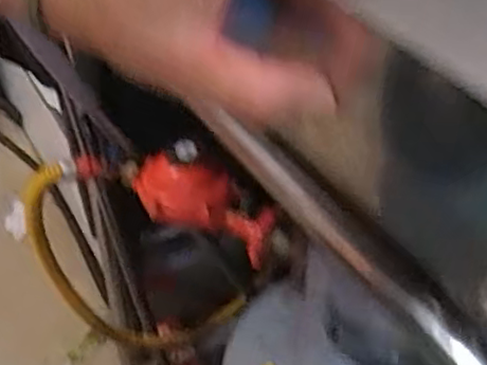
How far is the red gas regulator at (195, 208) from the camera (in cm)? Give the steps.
Edge pixels: (136, 170), (272, 237)
True size ≈ 13.1 cm
Size in the image = sqrt((272 - 136)^2 + (237 - 170)^2) = 152 px
Focal length ≈ 700 px
Distance = focal length * true size / size in the image = 700 * 13.1 / 152 = 60.3 cm
